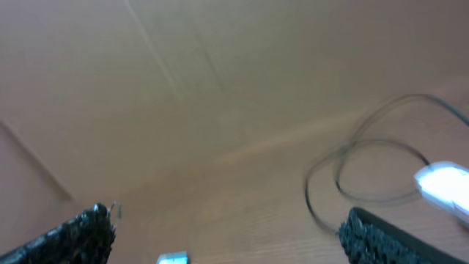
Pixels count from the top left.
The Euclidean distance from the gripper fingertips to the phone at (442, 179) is 0.423 metres.
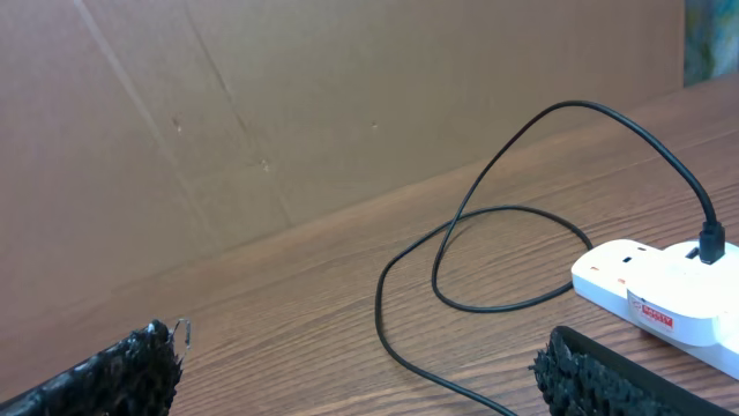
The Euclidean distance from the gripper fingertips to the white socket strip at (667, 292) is 0.228 metres.
